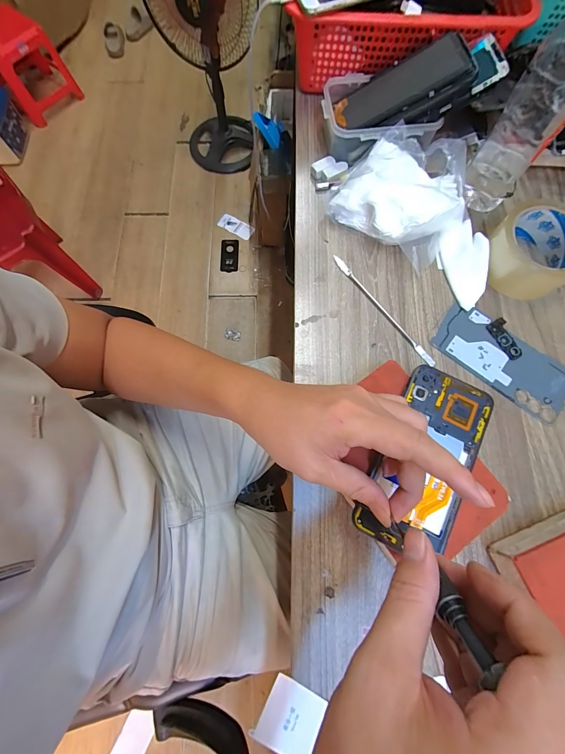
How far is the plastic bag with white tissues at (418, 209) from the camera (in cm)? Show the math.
Edge pixels: (335, 190), (484, 292)
True span: about 21.4 cm
Span in pixels = sqrt((484 - 335)^2 + (292 - 190)^2) = 181 px
Focal length: about 300 px
Depth = focal length * true span / span in pixels = 300 * 21.4 / 181 = 35.5 cm
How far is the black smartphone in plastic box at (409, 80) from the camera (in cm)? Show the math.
Edge pixels: (346, 128), (470, 54)
True span: about 17.2 cm
Span in pixels = sqrt((470 - 346)^2 + (128 - 54)^2) = 144 px
Depth = focal length * true span / span in pixels = 300 * 17.2 / 144 = 35.8 cm
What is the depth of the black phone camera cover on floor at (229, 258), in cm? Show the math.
Edge pixels: (230, 239), (228, 273)
True span: about 13.7 cm
Span in pixels = sqrt((230 - 228)^2 + (273 - 239)^2) = 34 px
Depth = focal length * true span / span in pixels = 300 * 13.7 / 34 = 120.9 cm
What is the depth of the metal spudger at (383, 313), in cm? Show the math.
Edge pixels: (332, 257), (433, 366)
True span: about 17.2 cm
Span in pixels = sqrt((433 - 332)^2 + (366 - 257)^2) = 149 px
Depth = focal length * true span / span in pixels = 300 * 17.2 / 149 = 34.6 cm
